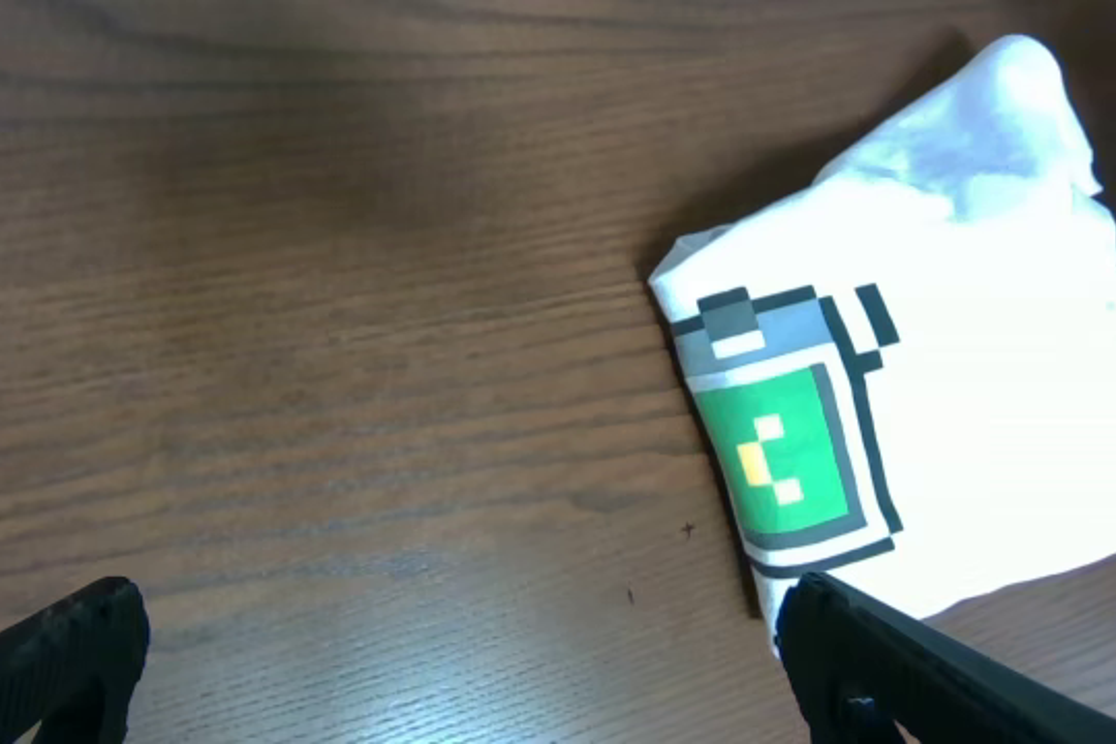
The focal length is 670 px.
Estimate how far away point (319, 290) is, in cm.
26.6
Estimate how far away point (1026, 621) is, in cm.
32.5
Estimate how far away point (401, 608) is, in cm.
26.1
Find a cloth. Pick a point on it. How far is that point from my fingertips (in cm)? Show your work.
Where the fingertips would meet: at (459, 610), depth ~ 9.5 cm
Cloth: at (889, 313), depth ~ 26.4 cm
Ahead = object depth - fingertip depth = 26.4 - 9.5 = 16.9 cm
Right of the fingertips ~ 16.9 cm
Down from the fingertips ~ -5.8 cm
Total distance = sqrt(ahead**2 + right**2 + down**2) = sqrt(16.9**2 + 16.9**2 + (-5.8)**2) = 24.6 cm
